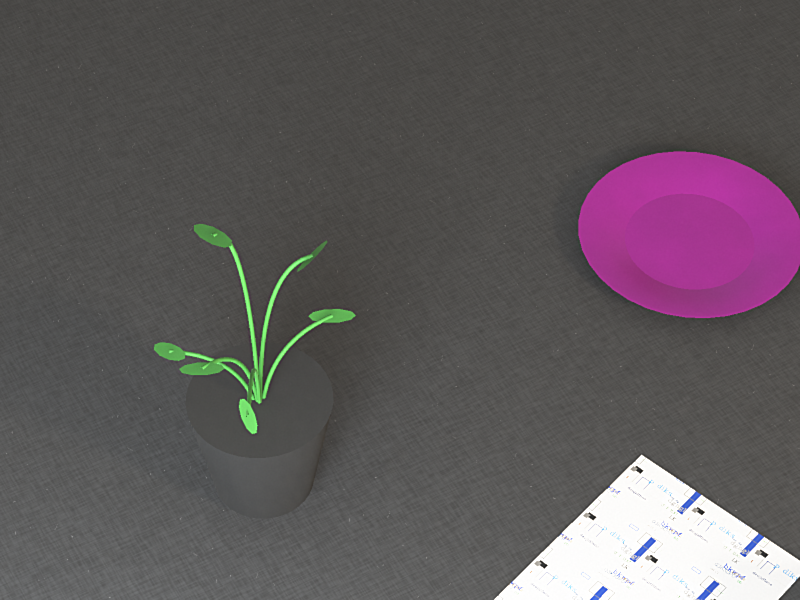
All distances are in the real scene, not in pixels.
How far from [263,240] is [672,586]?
2.059 ft

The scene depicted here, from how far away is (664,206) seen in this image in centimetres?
264.0

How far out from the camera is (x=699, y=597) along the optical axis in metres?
2.298

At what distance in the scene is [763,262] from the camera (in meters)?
2.579

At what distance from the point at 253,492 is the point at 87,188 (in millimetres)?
518

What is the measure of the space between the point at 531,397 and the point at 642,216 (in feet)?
0.960

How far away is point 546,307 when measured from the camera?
8.348 ft

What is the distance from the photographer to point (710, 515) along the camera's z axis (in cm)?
236.4

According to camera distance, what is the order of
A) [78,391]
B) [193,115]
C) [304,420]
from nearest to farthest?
[304,420] → [78,391] → [193,115]

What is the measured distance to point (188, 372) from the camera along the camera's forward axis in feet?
7.157

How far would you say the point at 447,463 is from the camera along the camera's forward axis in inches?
94.65

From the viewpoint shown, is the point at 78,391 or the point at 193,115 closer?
the point at 78,391

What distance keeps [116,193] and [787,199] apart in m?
0.764

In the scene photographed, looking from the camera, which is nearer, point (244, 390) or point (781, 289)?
point (244, 390)

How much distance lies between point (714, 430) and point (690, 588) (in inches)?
7.98

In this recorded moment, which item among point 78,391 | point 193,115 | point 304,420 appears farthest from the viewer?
point 193,115

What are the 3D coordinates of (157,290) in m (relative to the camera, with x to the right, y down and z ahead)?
(-0.267, -0.010, 2.556)

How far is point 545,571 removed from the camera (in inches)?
91.22

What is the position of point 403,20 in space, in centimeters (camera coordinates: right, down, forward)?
(0.4, -34.3, 284.6)

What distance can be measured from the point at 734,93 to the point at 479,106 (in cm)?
30.6

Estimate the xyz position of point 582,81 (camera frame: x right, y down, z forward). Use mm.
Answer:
(219, -262, 2778)

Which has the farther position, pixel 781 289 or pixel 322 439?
pixel 781 289

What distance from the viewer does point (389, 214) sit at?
263.3cm
